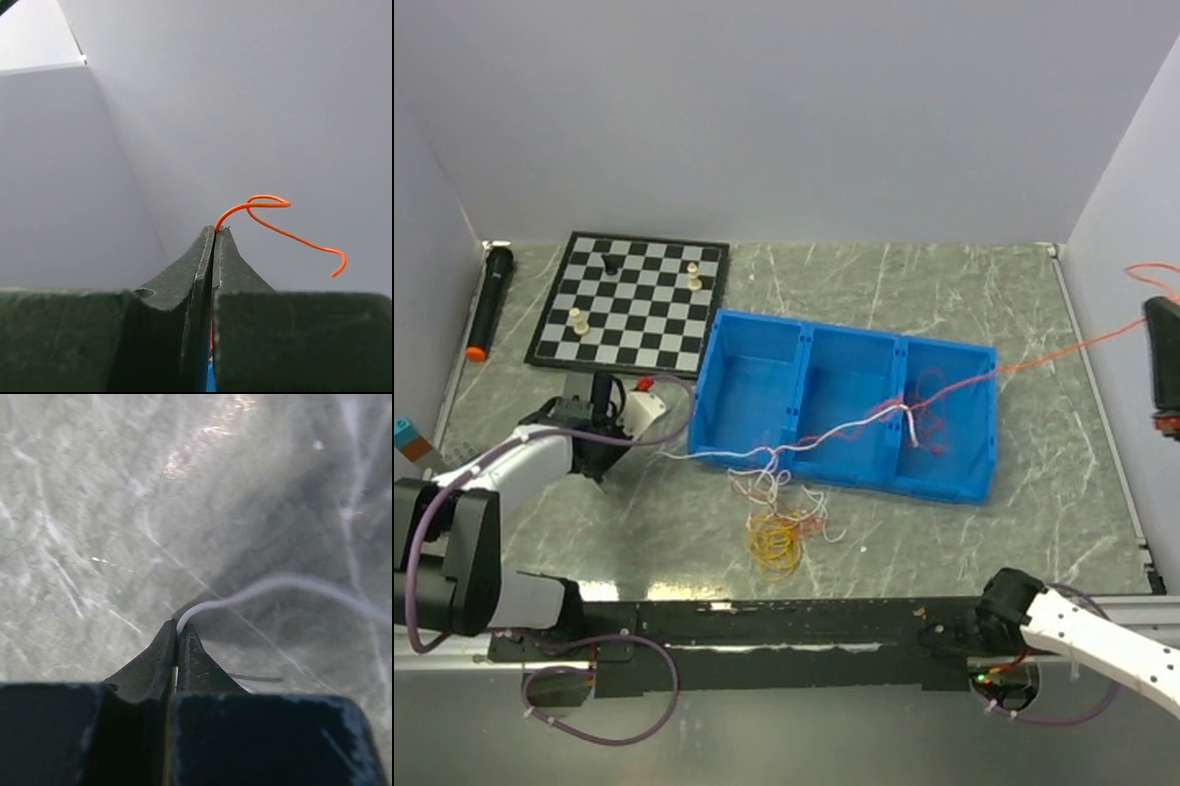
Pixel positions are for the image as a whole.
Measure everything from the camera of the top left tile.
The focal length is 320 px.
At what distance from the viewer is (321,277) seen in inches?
34.40

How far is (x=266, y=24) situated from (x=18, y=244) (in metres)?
0.846

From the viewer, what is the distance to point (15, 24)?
1.326 metres

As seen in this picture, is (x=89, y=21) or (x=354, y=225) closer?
(x=354, y=225)

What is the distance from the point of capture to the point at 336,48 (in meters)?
0.643

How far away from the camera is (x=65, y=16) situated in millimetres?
1117

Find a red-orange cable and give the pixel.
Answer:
(286, 233)

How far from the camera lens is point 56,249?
981 millimetres

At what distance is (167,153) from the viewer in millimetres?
1061

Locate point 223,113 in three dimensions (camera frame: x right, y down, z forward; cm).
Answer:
(7.6, -22.7, 87.4)

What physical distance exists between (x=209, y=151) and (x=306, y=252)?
404mm

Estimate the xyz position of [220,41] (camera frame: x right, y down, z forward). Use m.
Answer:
(0.061, -0.388, 0.802)

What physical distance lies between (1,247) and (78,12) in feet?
2.511

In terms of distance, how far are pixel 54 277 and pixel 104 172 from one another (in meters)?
0.365

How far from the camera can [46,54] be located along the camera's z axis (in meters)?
1.253

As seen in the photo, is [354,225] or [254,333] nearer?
[254,333]

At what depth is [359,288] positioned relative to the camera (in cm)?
81.6

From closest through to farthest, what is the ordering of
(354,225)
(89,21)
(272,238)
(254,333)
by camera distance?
(254,333), (354,225), (272,238), (89,21)
